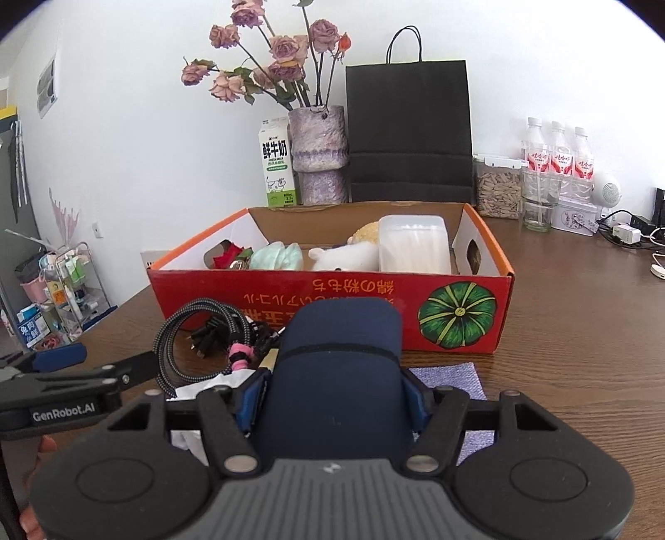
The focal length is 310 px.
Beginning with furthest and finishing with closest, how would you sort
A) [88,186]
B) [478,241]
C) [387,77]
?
[88,186] → [387,77] → [478,241]

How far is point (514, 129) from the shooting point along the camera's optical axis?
20.70 inches

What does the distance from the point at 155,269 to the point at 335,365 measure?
24.8 cm

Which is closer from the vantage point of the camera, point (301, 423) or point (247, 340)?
point (301, 423)

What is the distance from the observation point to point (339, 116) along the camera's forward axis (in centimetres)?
58.1

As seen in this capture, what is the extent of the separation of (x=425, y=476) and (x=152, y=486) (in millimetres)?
53

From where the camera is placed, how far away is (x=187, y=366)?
0.25m

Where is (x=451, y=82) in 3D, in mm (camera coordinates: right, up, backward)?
(224, 412, -445)

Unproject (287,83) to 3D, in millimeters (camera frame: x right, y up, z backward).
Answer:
(-102, 486, -563)

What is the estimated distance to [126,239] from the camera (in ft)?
3.79

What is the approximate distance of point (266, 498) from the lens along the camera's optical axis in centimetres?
4.5

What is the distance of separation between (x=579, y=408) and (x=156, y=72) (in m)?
1.29

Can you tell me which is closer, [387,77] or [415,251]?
[415,251]

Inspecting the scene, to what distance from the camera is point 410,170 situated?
1.865ft

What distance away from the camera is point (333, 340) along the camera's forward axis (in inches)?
4.92

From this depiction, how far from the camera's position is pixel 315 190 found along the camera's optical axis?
0.67 metres

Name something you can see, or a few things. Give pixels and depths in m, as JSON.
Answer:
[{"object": "red box", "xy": [332, 278], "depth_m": 0.220}, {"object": "navy case", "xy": [337, 374], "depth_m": 0.109}, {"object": "brown wooden table", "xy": [561, 374], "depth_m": 0.192}]

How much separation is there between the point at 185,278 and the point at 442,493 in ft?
0.87
